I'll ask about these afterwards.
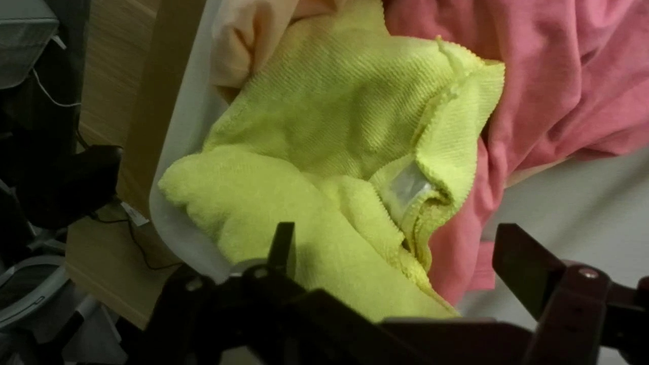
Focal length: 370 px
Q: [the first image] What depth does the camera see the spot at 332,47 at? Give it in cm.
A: 16.5 cm
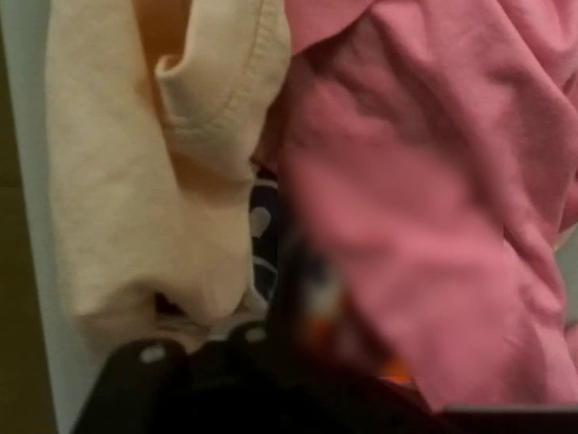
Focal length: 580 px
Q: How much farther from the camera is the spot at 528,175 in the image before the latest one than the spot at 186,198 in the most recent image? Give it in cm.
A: 7.2 cm
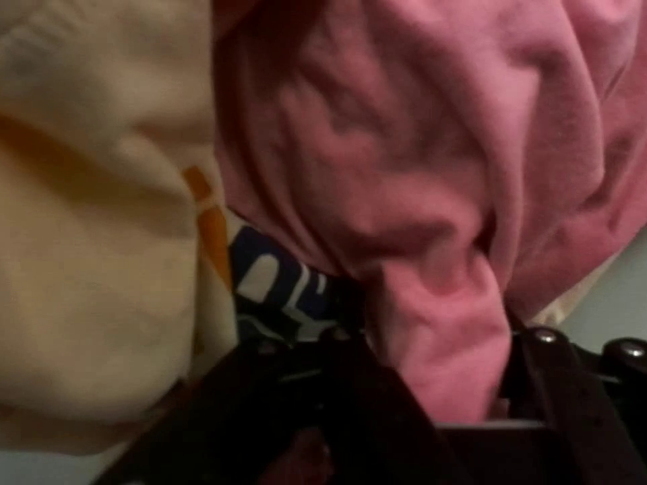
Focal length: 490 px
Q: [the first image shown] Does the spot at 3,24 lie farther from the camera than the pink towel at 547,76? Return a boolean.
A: true
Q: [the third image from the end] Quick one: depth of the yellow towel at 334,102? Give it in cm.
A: 17.7 cm
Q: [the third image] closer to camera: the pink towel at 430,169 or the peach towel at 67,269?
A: the peach towel
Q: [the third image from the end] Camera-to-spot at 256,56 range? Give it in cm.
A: 15.8 cm
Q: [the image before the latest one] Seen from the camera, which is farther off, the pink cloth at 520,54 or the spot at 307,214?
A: the spot at 307,214
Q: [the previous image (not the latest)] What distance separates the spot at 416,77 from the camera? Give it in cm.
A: 18.1 cm
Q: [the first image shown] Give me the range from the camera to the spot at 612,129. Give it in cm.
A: 18.7 cm
